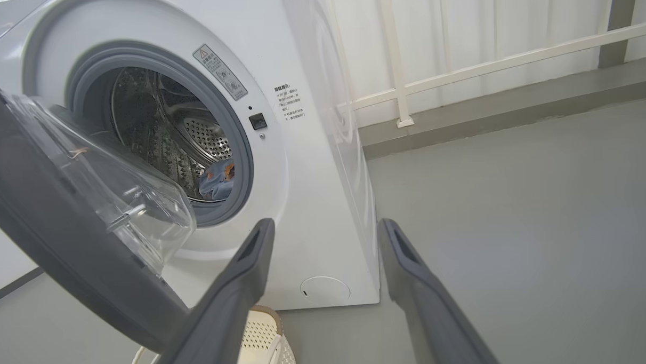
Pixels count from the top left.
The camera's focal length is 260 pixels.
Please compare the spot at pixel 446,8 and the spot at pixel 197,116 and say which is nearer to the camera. The closer one is the spot at pixel 197,116.
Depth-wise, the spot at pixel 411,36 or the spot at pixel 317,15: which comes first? Pretty sure it's the spot at pixel 317,15.
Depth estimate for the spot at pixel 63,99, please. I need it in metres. Close to 0.381 m.
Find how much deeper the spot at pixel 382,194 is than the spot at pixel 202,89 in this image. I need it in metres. My estimate is 0.489 m.
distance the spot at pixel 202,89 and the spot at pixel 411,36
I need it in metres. Somewhere around 0.814 m.
